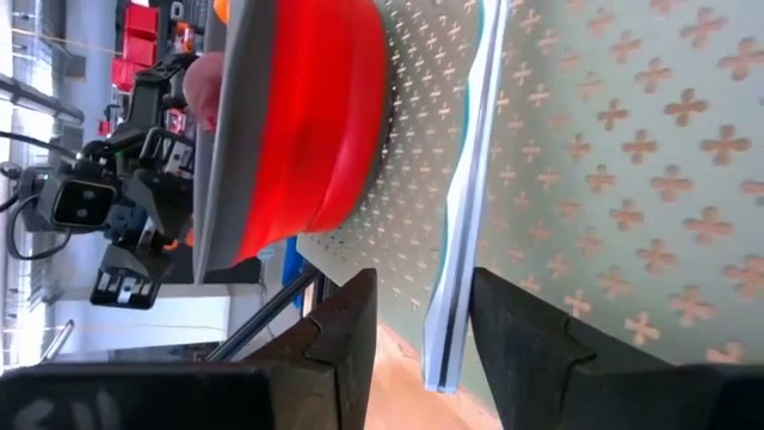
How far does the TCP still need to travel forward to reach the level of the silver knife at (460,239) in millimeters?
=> Around 7 millimetres.
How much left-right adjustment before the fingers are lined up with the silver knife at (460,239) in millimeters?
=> Right 12 millimetres.
